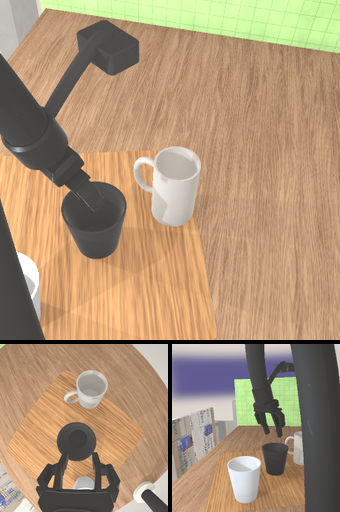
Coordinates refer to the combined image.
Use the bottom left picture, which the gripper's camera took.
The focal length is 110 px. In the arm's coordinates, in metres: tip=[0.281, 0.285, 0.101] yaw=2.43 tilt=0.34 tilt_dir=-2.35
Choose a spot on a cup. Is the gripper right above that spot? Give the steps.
Cup: pixel (76, 441)
Spot straight below the gripper: (81, 445)
Gap right in the image ≈ -0.014 m
Gap up in the image ≈ 0.012 m
Image right, in the arm's axes = (cos(yaw), sin(yaw)) = (cos(2.43), sin(2.43)) = (-0.757, 0.653)
Image up, in the arm's axes = (-sin(yaw), cos(yaw)) = (-0.653, -0.757)
Move = gap right * image right + gap up * image up = -0.014 * (-0.757, 0.653) + 0.012 * (-0.653, -0.757) = (0.003, -0.018) m
New position = tip + move = (0.281, 0.285) + (0.003, -0.018) = (0.284, 0.267) m
Distance to move = sqrt(0.003^2 + (-0.018)^2) = 0.018 m
Lined up (within 0.02 m)? 0.018 < 0.02, so yes
